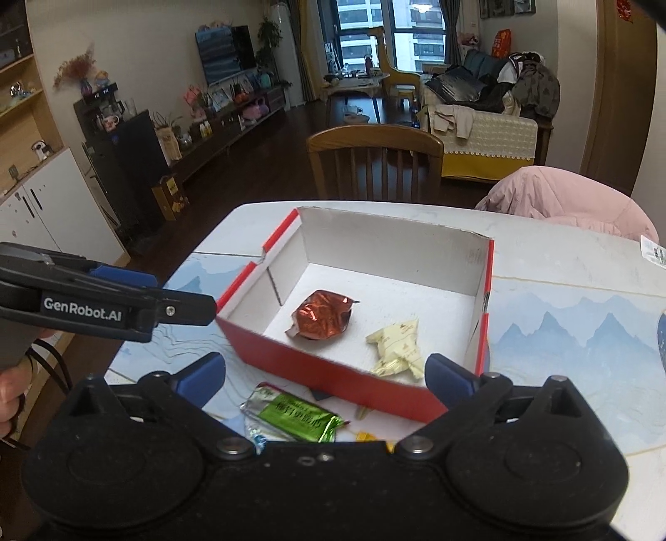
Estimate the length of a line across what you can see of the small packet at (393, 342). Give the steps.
Actual span ≈ 5.6 cm
Edge pixels: (391, 325), (398, 373)
Span in pixels = √((398 − 391)² + (373 − 325)²) = 49 px
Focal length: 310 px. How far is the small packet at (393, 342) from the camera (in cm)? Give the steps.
Distance = focal length × actual span ÷ span in pixels = 310 × 5.6 ÷ 49 = 35.4 cm
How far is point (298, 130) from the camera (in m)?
3.299
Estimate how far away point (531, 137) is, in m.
1.428
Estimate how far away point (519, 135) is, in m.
1.454
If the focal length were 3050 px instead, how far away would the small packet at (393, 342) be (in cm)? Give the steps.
Distance = focal length × actual span ÷ span in pixels = 3050 × 5.6 ÷ 49 = 348.6 cm
